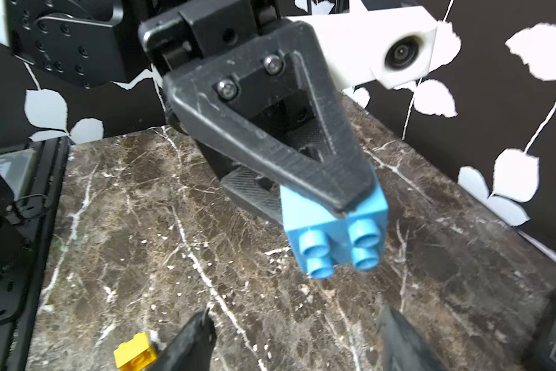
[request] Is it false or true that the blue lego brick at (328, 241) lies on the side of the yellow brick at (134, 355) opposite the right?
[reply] False.
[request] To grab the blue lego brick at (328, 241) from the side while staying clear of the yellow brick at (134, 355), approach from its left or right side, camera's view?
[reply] Right.
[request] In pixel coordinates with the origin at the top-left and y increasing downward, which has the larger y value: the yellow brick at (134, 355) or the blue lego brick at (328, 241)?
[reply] The yellow brick.
